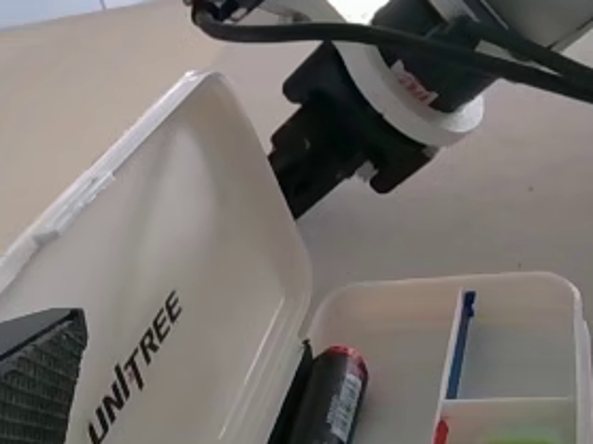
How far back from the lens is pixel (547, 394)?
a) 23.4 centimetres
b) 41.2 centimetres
a) 23.4 centimetres
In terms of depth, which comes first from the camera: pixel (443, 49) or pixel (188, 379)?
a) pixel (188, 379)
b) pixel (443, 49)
a) pixel (188, 379)
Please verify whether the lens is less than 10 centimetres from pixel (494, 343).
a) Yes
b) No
b) No
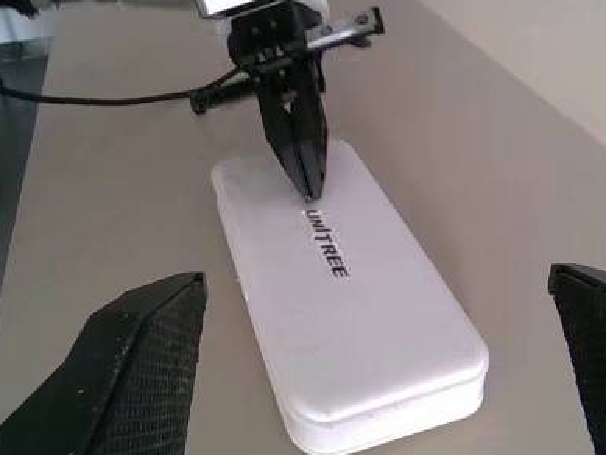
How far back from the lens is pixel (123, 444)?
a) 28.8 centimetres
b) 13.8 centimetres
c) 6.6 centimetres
c) 6.6 centimetres
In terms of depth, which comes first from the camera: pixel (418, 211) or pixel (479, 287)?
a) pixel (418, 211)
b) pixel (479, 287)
b) pixel (479, 287)
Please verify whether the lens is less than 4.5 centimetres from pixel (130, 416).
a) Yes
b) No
b) No
